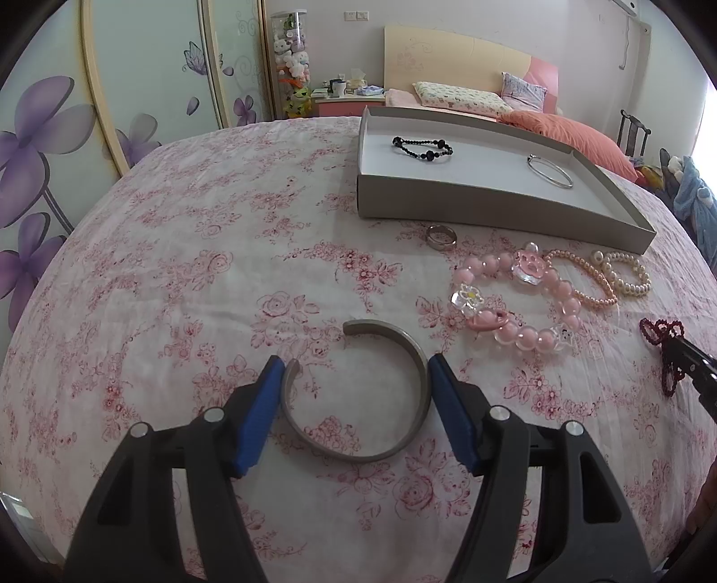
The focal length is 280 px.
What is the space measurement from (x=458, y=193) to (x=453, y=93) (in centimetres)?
183.8

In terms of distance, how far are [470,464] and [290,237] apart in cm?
16.8

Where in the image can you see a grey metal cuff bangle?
(417, 359)

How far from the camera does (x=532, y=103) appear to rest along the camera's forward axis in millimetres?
1438

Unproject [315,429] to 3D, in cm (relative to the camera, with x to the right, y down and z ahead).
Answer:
(-1.8, 5.9, 10.7)

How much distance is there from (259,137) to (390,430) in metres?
0.378

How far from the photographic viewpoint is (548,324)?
13.7cm

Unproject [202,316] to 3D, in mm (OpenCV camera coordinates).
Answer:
(-90, 14, 142)

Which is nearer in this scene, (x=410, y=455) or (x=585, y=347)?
(x=410, y=455)

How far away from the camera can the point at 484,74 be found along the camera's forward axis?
144.3 cm

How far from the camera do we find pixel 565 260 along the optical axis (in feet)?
0.561

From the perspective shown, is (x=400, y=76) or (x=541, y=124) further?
(x=400, y=76)

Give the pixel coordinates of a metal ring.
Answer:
[442, 236]

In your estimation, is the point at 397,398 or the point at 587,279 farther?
the point at 587,279

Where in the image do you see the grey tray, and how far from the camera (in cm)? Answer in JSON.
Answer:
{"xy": [471, 197], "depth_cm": 16.7}

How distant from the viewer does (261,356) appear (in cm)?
12.8

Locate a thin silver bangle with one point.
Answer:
[550,171]

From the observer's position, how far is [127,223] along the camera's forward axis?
8.33 inches

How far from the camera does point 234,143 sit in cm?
31.5

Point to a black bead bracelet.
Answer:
(424, 147)

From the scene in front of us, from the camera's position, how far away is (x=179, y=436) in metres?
0.062

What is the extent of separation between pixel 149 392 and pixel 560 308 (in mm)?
251
